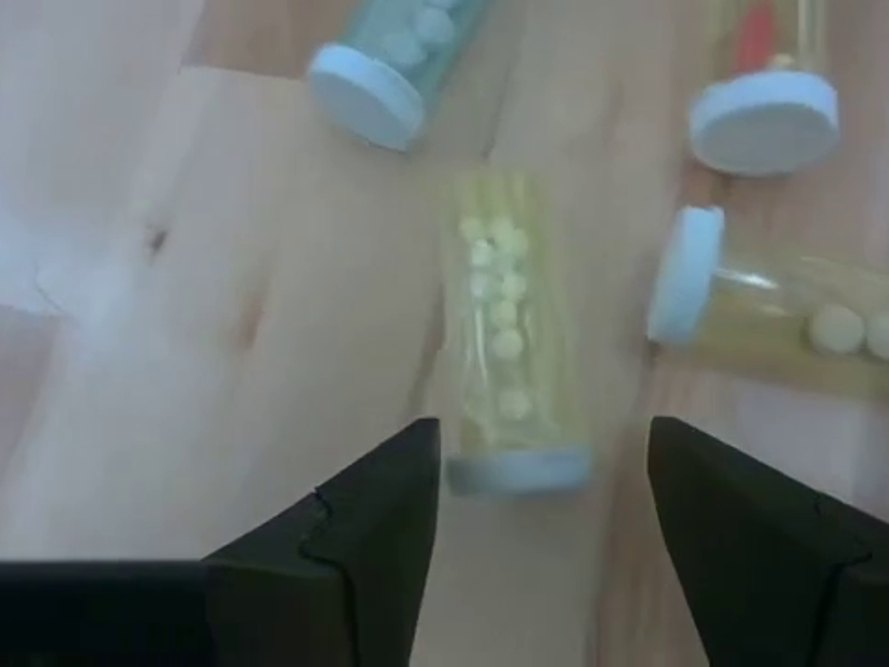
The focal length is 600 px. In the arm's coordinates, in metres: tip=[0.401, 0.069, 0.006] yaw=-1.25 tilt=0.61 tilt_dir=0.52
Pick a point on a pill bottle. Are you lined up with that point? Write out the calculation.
Pill bottle: at (806, 321)
Going straight down, the gripper lands at: (547, 439)
Offset right in the picture ≈ 0.052 m
Offset up in the picture ≈ 0.024 m
Picture right, in the arm's axes = (cos(yaw), sin(yaw)) = (cos(-1.25), sin(-1.25)) = (0.315, -0.949)
Picture up, in the arm's axes = (-sin(yaw), cos(yaw)) = (0.949, 0.315)
Move = offset right · picture right + offset up · picture up = 0.052 · (0.315, -0.949) + 0.024 · (0.949, 0.315) = (0.039, -0.042) m
Target = tip + move = (0.401, 0.069) + (0.039, -0.042) = (0.440, 0.027) m
Distance to move = √(0.039² + (-0.042)²) = 0.057 m
Lined up (within 0.02 m)? 0.057 ≥ 0.02, so no
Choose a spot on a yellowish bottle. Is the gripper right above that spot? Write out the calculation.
Yellowish bottle: at (765, 126)
Going straight down, the gripper lands at: (547, 439)
Offset right in the picture ≈ 0.042 m
Offset up in the picture ≈ 0.058 m
Picture right, in the arm's axes = (cos(yaw), sin(yaw)) = (cos(-1.25), sin(-1.25)) = (0.315, -0.949)
Picture up, in the arm's axes = (-sin(yaw), cos(yaw)) = (0.949, 0.315)
Move = offset right · picture right + offset up · picture up = 0.042 · (0.315, -0.949) + 0.058 · (0.949, 0.315) = (0.068, -0.022) m
Target = tip + move = (0.401, 0.069) + (0.068, -0.022) = (0.469, 0.047) m
Distance to move = √(0.068² + (-0.022)²) = 0.071 m
Lined up (within 0.02 m)? 0.071 ≥ 0.02, so no
